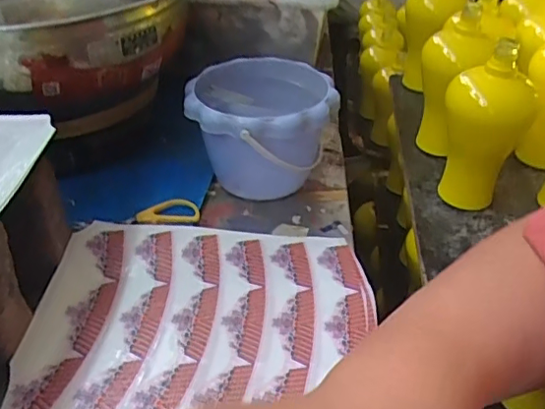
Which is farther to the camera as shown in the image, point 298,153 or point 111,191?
point 111,191

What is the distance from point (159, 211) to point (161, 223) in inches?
0.60

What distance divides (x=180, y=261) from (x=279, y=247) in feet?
0.31

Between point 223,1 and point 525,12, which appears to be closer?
point 223,1

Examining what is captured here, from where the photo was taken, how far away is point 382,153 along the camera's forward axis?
1.34 metres

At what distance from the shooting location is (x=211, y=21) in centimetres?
72.8

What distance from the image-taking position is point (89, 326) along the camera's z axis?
0.46 meters

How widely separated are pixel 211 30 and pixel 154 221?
12.50 inches

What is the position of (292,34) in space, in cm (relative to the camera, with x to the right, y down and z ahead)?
(2.7, -22.5, 73.4)

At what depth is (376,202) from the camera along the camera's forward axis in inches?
50.08

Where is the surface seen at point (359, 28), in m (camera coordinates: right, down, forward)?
(0.254, -0.514, 1.610)

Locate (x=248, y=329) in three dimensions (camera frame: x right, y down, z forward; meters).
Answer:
(-0.020, 0.104, 0.458)

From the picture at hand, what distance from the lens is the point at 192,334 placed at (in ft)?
1.49

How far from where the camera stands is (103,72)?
1.668 ft

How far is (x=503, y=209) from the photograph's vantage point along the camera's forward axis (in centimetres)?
72.2

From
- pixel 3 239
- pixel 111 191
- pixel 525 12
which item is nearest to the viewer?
pixel 3 239

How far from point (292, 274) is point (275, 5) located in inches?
14.16

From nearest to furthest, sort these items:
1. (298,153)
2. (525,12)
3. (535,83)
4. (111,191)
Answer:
(298,153) → (111,191) → (535,83) → (525,12)

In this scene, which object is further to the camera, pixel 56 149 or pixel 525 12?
pixel 525 12

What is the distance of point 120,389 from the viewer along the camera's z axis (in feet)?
1.34

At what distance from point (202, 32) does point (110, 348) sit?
0.46 metres

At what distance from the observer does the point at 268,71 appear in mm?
606

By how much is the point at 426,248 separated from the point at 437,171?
183 millimetres
